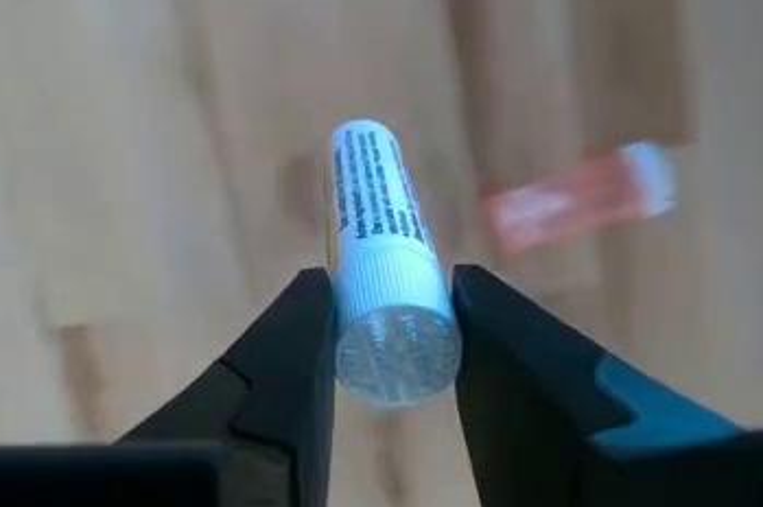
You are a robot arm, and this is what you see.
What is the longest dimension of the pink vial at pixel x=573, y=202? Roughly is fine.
0.07 m

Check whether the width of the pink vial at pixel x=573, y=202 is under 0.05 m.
yes

